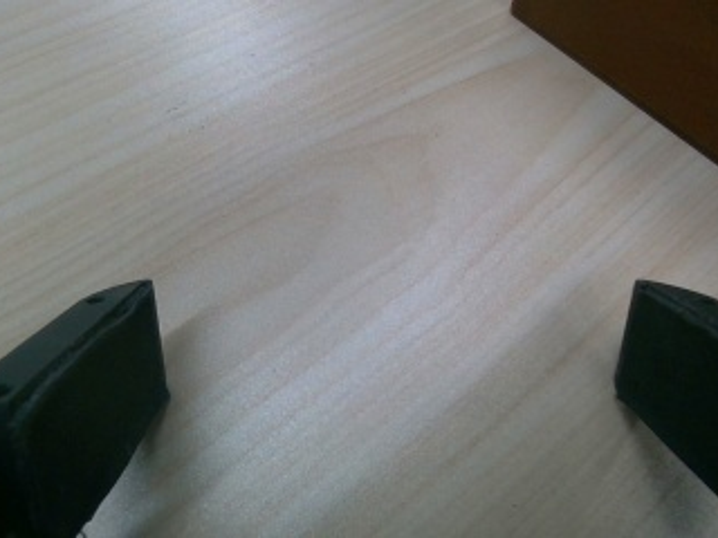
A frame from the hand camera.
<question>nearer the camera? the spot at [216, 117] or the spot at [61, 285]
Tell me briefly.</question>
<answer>The spot at [61, 285], by the look of it.</answer>
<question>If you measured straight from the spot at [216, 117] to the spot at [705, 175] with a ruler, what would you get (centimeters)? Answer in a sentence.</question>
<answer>It's about 13.2 cm.</answer>
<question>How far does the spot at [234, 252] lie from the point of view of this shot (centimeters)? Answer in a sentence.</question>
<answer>Its depth is about 11.7 cm.</answer>
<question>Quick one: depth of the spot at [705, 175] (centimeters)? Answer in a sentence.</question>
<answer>The depth is 13.0 cm.</answer>
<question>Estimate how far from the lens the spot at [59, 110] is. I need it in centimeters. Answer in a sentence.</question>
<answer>Its depth is about 13.6 cm.</answer>
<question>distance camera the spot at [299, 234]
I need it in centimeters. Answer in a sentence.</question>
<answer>The camera is 11.9 cm from the spot at [299, 234].</answer>
